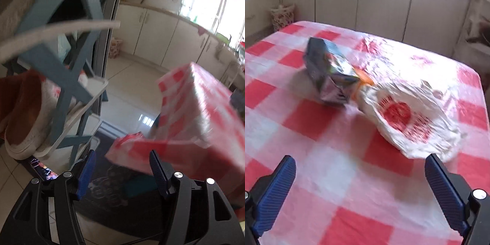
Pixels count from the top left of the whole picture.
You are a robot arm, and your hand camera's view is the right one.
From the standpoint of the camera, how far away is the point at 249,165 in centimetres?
17.0

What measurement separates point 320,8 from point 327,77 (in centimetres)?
133.0

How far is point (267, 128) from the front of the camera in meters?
0.207

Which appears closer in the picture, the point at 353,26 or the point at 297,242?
the point at 297,242

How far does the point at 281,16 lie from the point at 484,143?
1510 mm

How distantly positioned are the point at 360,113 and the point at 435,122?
0.105 metres

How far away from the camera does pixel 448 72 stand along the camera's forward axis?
1.120 feet

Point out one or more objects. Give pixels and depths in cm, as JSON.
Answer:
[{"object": "creased foil packet", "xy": [331, 74], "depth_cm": 20.9}, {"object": "checked table", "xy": [311, 117], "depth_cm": 22.9}, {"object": "limp plastic bag", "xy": [409, 117], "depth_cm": 24.1}]

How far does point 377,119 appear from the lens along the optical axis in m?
0.205

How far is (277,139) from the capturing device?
200mm

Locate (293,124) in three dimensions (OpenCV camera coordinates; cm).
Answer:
(-9.2, 0.3, 21.9)

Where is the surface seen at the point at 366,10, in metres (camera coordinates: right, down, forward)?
(0.000, -0.774, 1.121)

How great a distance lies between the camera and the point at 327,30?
1.362 ft

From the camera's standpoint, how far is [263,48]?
334 millimetres

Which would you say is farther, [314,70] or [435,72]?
[435,72]

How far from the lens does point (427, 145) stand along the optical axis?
20.8cm

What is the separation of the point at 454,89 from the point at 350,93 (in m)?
0.195

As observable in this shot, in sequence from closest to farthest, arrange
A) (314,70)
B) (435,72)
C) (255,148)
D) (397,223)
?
(397,223) → (255,148) → (314,70) → (435,72)
